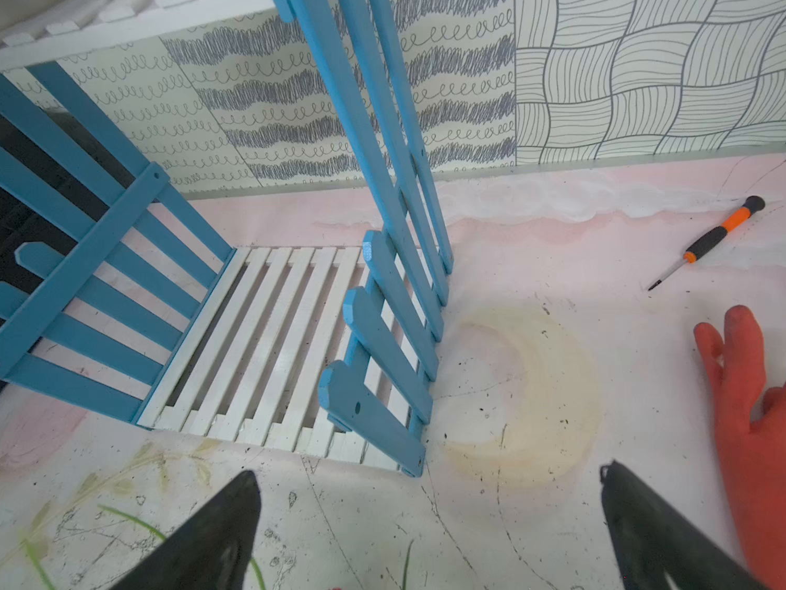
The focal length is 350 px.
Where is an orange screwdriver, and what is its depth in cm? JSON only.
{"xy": [752, 205], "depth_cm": 33.2}
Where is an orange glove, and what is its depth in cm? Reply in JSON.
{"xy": [781, 451], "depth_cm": 21.6}
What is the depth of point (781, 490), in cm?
20.7
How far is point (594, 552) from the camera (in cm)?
23.2
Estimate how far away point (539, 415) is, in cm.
28.5
